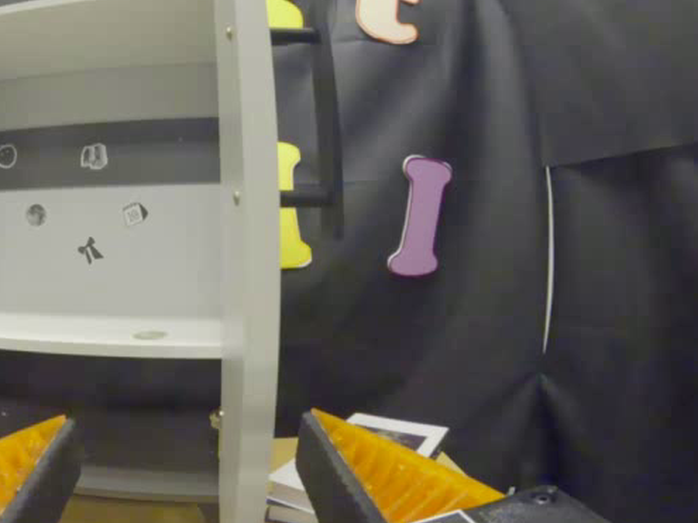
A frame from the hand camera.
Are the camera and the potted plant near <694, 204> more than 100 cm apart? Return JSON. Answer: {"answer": null}
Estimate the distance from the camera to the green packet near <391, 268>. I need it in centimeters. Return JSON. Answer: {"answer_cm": null}
Is a cabinet visible? Return JSON. Answer: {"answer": true}
